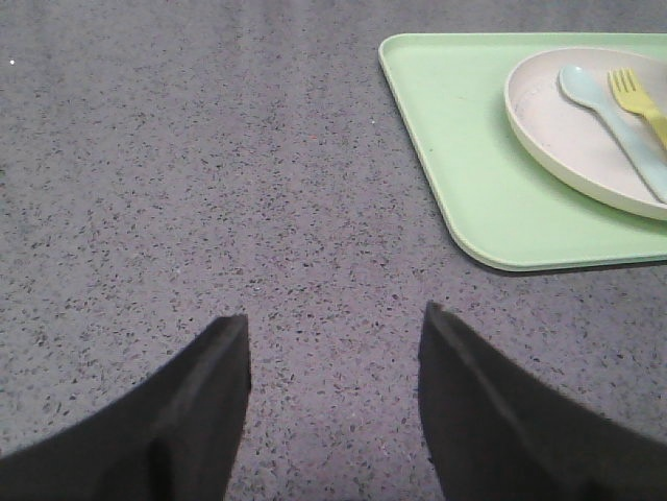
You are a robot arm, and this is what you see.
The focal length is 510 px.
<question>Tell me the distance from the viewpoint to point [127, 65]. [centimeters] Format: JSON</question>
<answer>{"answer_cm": 41.5}</answer>
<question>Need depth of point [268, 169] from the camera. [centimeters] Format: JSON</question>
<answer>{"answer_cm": 34.3}</answer>
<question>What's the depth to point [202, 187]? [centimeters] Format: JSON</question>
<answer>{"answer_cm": 32.7}</answer>
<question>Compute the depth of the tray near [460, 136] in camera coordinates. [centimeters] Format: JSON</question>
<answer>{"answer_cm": 38.2}</answer>
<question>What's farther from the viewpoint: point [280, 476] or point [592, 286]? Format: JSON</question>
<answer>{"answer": "point [592, 286]"}</answer>
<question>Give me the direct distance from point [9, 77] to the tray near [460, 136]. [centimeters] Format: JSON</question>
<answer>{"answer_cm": 34.3}</answer>
